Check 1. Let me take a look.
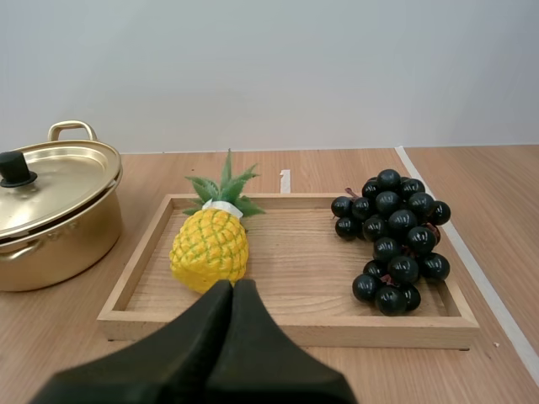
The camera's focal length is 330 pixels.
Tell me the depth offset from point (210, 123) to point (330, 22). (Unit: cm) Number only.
-8
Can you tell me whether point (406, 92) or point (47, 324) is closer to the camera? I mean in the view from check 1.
point (47, 324)
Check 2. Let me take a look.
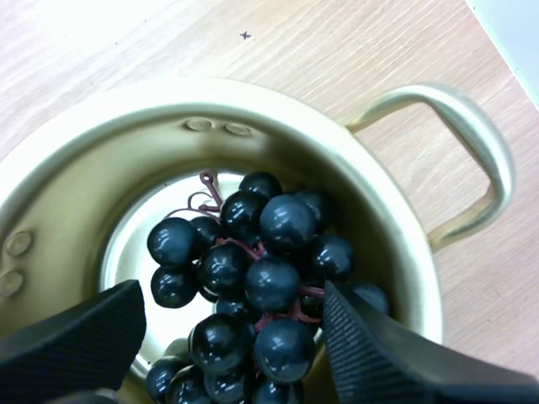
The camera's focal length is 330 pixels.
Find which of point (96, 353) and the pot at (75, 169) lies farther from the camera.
pot at (75, 169)
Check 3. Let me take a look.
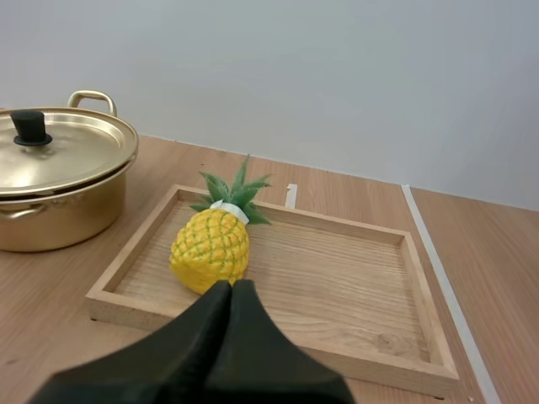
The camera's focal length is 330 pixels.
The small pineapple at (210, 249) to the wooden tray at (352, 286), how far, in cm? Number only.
14
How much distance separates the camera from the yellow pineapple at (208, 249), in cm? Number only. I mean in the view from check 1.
23
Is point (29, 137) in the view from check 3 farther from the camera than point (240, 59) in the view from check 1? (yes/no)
No
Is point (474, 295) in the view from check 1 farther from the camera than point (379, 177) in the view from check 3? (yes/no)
No
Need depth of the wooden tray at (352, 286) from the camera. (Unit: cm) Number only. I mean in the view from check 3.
29
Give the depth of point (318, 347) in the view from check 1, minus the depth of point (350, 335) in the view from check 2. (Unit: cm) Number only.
14
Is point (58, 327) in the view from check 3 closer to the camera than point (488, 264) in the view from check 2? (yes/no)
No
